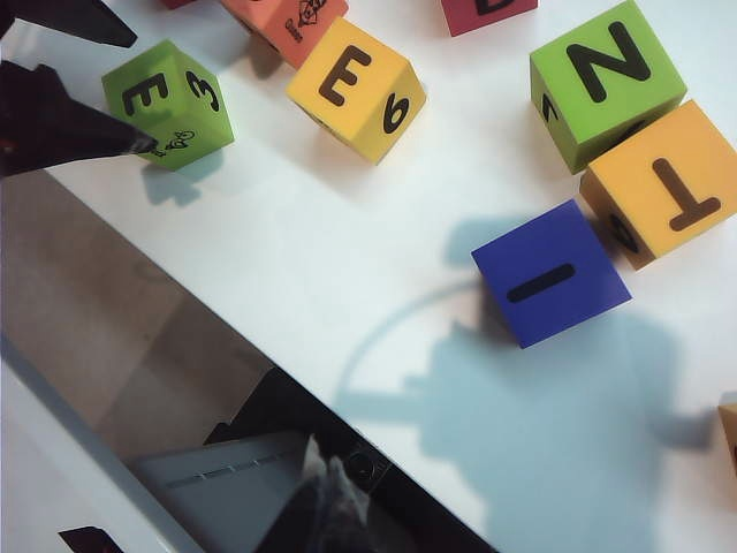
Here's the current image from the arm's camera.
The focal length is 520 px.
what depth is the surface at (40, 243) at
about 140.9 centimetres

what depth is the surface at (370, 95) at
about 27.0 centimetres

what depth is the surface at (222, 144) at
about 34.8 centimetres

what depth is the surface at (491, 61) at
about 30.4 centimetres

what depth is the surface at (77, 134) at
about 25.1 centimetres

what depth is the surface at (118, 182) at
about 37.4 centimetres

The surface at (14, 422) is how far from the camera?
about 41.4 centimetres

